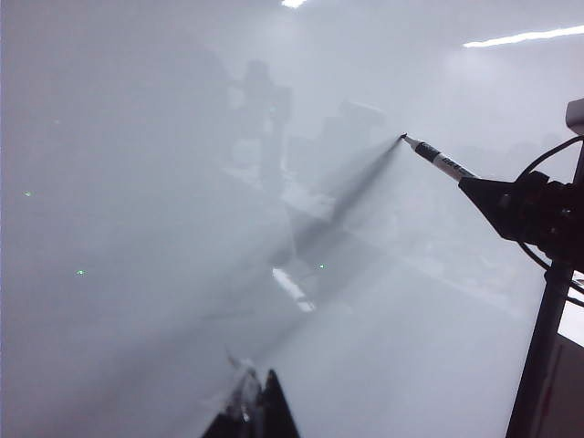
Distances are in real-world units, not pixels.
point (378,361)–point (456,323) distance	13.7 cm
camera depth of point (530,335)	66.0 cm
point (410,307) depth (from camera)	50.8 cm
